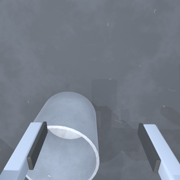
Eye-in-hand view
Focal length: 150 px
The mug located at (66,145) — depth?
Roughly 243 millimeters.
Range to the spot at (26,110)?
The depth is 244 millimeters.
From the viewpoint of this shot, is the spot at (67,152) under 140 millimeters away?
No
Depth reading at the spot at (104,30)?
204 millimeters, roughly.
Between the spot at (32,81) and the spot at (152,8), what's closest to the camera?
The spot at (152,8), by the look of it.
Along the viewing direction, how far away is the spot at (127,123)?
Close to 252 millimeters.
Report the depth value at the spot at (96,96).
Roughly 236 millimeters from the viewpoint.
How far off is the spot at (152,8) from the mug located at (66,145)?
~231 millimeters
